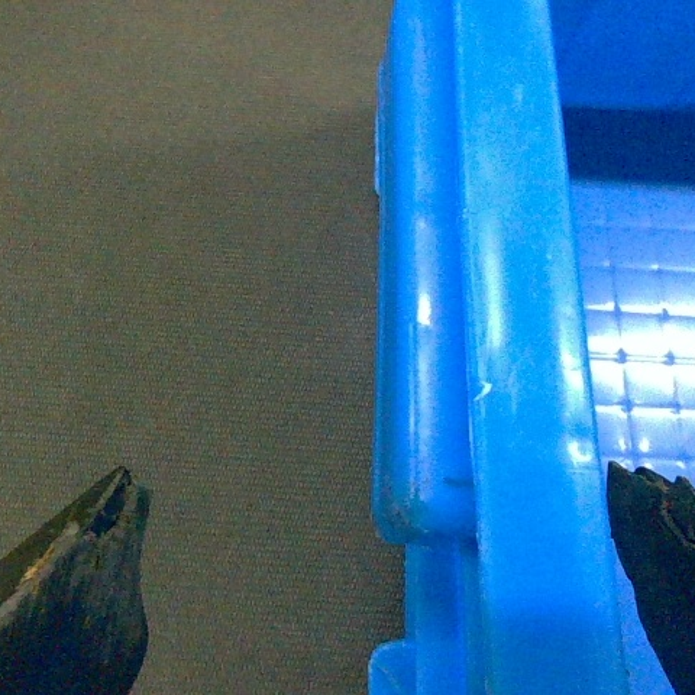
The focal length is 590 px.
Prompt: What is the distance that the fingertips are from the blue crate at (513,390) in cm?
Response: 3.8 centimeters

